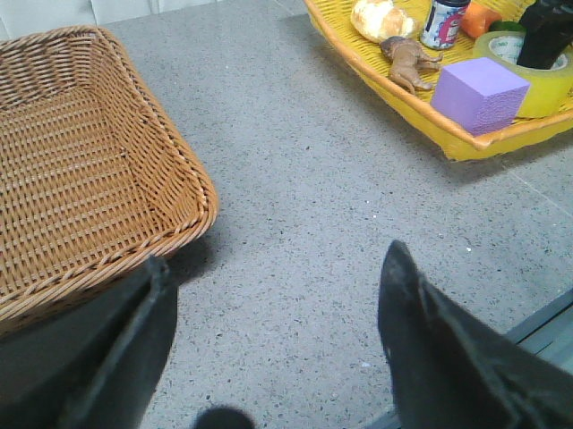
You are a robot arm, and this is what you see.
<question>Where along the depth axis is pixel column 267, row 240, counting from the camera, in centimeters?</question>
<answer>36.8 centimeters</answer>
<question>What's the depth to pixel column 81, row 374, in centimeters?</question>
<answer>7.0 centimeters</answer>
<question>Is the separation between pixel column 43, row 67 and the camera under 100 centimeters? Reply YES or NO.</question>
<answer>YES</answer>
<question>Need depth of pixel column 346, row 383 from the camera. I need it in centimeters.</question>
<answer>28.6 centimeters</answer>
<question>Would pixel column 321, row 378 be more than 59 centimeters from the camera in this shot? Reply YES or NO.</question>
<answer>NO</answer>
